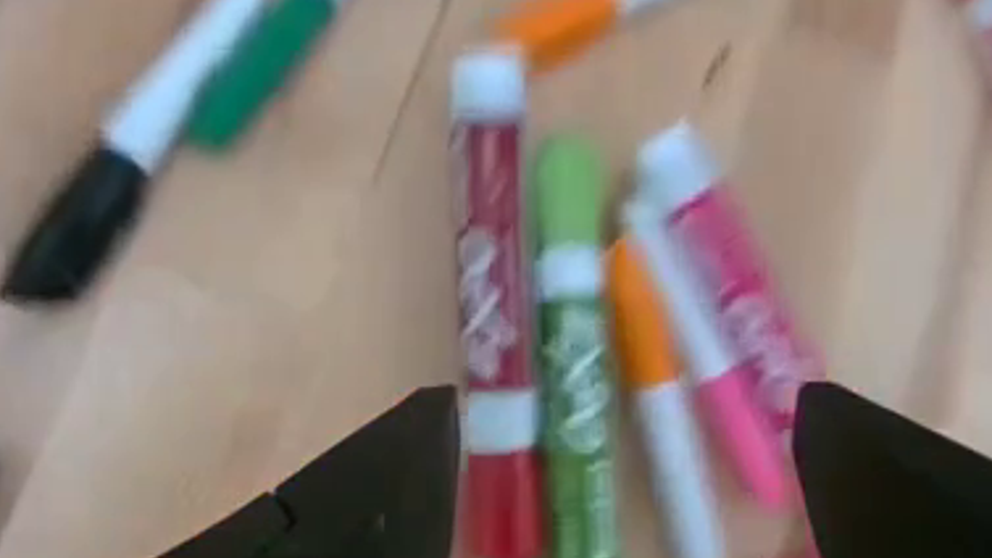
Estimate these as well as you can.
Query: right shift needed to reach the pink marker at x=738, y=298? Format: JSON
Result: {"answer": true}
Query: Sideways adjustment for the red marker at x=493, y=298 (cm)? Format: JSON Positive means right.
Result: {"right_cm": -2.6}
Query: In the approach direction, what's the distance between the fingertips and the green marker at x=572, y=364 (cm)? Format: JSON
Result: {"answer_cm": 8.6}
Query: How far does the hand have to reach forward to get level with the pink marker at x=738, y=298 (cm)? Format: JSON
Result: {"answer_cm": 10.7}
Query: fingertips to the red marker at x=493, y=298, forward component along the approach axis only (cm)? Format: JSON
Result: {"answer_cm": 9.0}
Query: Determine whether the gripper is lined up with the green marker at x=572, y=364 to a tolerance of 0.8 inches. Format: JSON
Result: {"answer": false}
